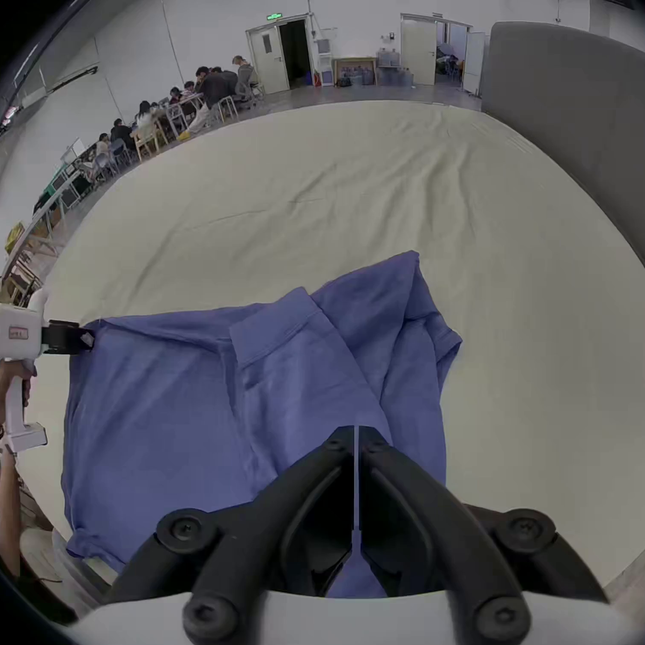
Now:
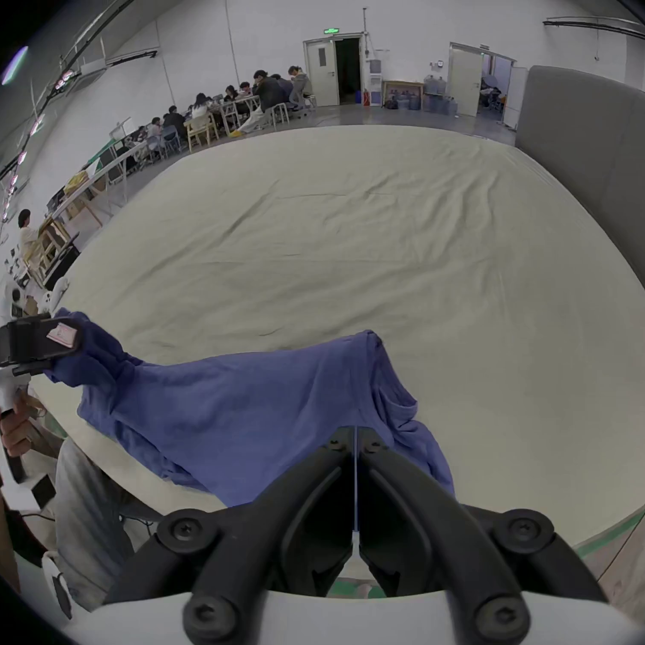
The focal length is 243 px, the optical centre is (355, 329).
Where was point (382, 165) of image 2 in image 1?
[316, 156]
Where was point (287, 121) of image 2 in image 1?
[235, 114]
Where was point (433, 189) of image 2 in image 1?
[383, 180]
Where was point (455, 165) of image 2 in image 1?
[413, 141]
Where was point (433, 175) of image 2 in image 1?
[384, 159]
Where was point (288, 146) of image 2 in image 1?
[214, 149]
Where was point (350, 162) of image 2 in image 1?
[277, 159]
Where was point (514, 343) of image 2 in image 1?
[506, 441]
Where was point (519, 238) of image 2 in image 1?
[509, 243]
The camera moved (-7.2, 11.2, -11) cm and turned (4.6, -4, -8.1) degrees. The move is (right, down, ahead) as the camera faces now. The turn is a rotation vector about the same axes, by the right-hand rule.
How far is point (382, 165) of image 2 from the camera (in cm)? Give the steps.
Match in image 1: (316, 156)
Lens distortion: too large to triangulate
Depth by eye: about 55.1 cm
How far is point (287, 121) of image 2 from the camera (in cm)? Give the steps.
Match in image 1: (235, 114)
Lens distortion: too large to triangulate
Depth by eye: about 351.7 cm
